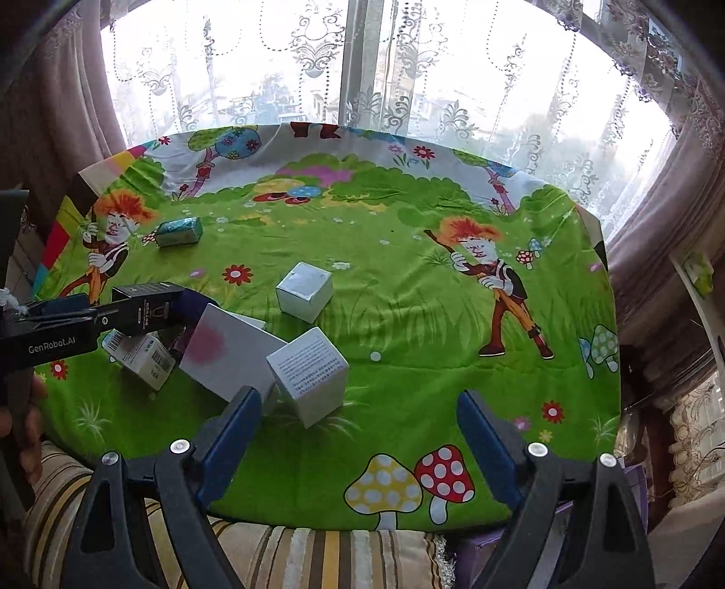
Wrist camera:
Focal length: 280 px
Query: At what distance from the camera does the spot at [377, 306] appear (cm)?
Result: about 30.5 centimeters
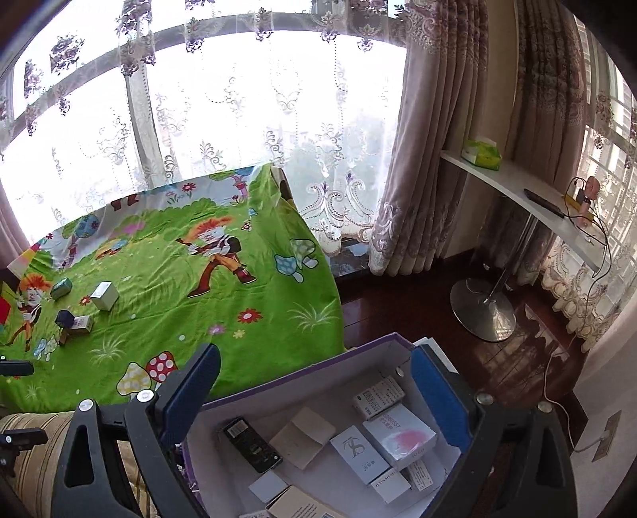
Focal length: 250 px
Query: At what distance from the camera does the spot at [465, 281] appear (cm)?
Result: about 120.8 centimeters
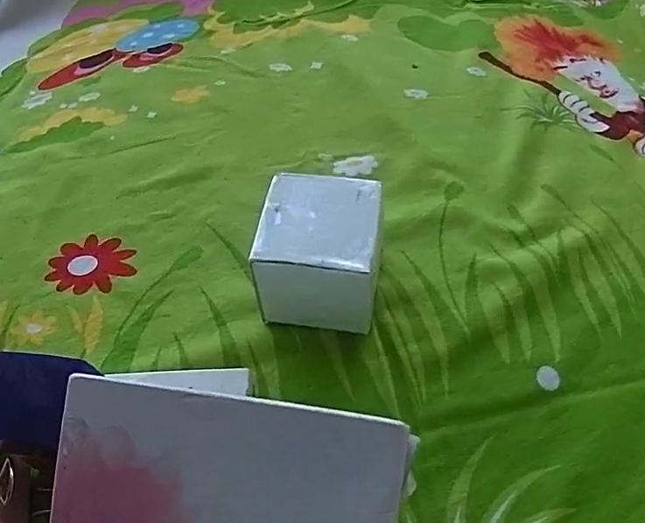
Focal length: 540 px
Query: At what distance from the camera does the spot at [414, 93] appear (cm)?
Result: about 29.3 centimeters
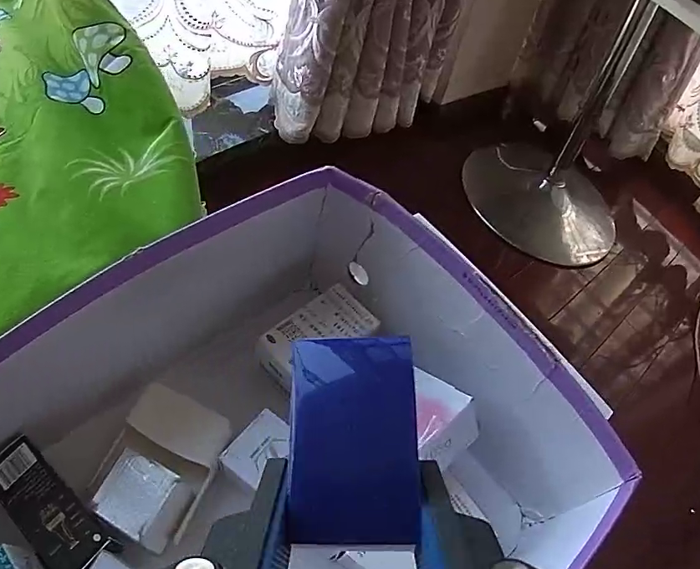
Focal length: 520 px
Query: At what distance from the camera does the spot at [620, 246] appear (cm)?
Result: about 125.5 centimeters
